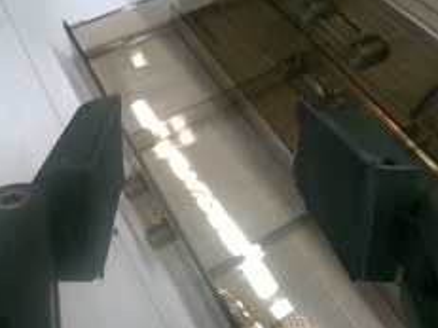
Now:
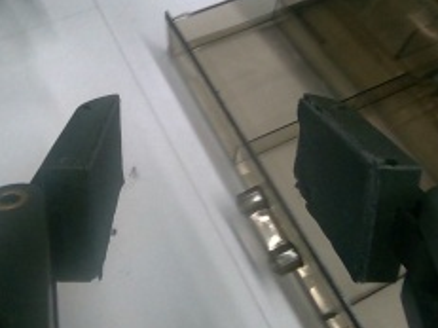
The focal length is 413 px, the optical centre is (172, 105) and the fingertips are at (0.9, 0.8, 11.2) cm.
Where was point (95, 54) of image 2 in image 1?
[5, 63]
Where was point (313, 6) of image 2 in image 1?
[209, 13]
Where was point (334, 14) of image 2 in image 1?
[229, 20]
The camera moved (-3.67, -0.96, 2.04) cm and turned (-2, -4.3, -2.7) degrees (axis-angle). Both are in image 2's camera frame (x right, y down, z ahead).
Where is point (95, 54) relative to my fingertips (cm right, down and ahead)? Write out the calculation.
Same point in image 1: (5, 63)
Lens distortion: small
Without the rotation = (5, 63) rotated by (2, 4.3, 2.7) degrees = (42, 43)
Parallax in x = 42 − 95 = -53 px
Pixels from centre = 42 − 172 = -130 px
Depth = (focal length × move right − pixels from centre × move ahead) / parallax = (413 × (-3.67) − (-130) × 2.04) / (-53) = (-1515.71 − (-265.2)) / (-53) = -1250.51 / (-53) = 23.6 cm
Right of the camera = (x − centre x) × depth / focal length = (95 − 172) × 23.6 / 413 = -4.4 cm
Down from the camera = (y − centre y) × depth / focal length = (54 − 105) × 23.6 / 413 = -2.9 cm
From the fingertips = (right, down, depth) − fingertips = (-4.4, -2.9, 23.6) − (0.9, 0.8, 11.2) = (-5.3, -3.7, 12.4) cm
Between the fingers? no
